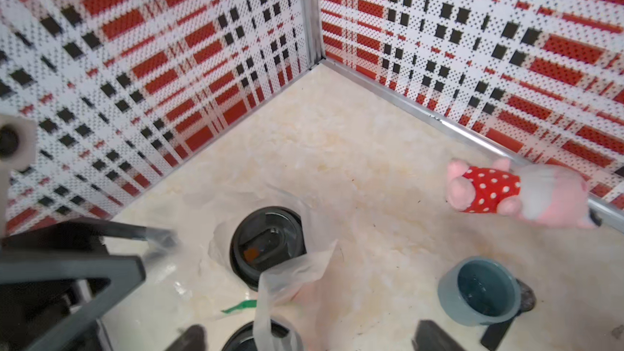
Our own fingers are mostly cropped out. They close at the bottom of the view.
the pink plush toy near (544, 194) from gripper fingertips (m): 0.428
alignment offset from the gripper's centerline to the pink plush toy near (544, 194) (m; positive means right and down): [0.335, 0.056]
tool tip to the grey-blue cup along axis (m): 0.213
